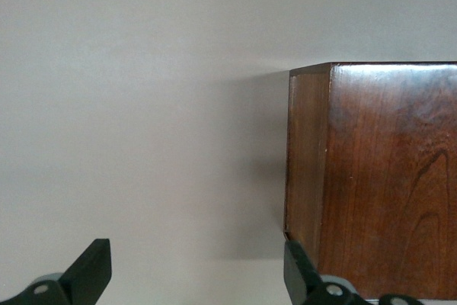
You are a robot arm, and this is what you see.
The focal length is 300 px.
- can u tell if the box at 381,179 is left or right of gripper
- Should be right.
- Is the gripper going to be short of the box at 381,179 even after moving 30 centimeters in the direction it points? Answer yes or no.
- No
